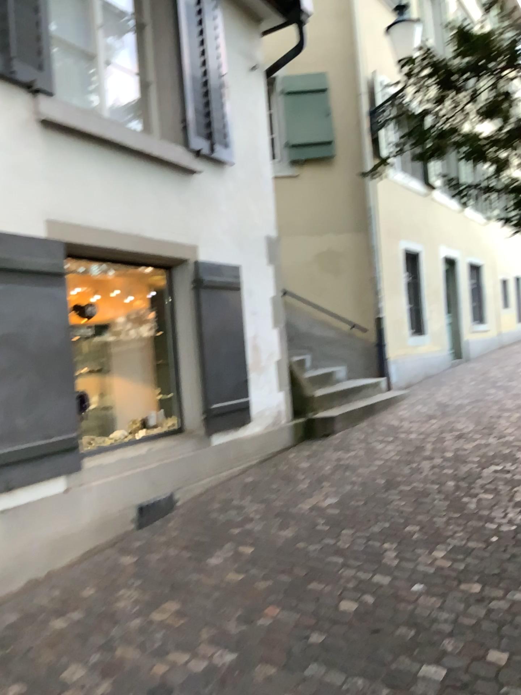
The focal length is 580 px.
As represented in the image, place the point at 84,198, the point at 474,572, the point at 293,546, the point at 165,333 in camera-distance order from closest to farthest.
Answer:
1. the point at 474,572
2. the point at 293,546
3. the point at 84,198
4. the point at 165,333

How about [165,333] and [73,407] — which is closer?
[73,407]

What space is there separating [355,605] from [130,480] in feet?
6.08

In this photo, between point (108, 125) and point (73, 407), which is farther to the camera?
point (108, 125)

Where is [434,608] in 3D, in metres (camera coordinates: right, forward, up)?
(0.82, 2.72, -1.26)

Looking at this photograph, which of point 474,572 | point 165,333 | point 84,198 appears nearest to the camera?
point 474,572

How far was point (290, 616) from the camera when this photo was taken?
108 inches

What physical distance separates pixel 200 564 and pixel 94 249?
2.21 m

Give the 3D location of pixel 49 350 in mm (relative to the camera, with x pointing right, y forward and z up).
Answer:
(-1269, 3506, -62)

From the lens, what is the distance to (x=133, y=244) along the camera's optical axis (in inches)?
168

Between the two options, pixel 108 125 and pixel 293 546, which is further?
pixel 108 125

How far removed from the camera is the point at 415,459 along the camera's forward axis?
4.95m

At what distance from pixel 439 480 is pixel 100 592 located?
257cm

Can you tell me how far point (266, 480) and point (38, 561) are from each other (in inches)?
79.3

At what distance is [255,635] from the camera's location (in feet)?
8.57

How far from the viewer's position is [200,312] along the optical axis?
4879 millimetres

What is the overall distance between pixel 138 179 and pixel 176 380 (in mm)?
1607

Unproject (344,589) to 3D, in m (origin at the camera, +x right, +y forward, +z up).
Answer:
(0.43, 2.95, -1.26)

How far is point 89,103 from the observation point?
4348 mm

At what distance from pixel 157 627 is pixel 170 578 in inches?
18.7

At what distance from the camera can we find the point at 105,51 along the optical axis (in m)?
4.39

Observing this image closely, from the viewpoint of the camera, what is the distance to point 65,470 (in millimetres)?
3523

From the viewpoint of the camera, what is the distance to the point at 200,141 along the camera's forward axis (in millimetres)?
4910
